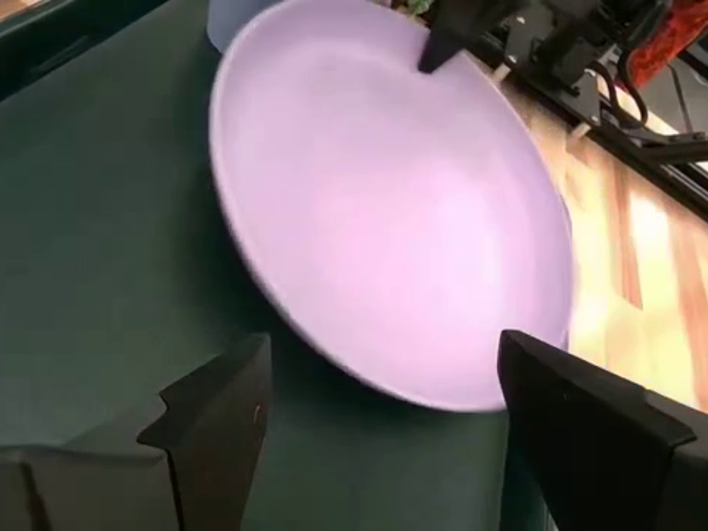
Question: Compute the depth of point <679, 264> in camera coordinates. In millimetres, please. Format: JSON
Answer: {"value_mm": 466}

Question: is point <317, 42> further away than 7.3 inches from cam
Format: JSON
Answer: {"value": true}

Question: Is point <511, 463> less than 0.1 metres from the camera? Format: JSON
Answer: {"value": false}

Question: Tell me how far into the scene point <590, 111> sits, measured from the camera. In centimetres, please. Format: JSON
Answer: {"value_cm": 50}

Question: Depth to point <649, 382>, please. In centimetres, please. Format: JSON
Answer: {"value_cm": 34}

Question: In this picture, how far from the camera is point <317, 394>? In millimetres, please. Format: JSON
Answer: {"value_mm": 226}

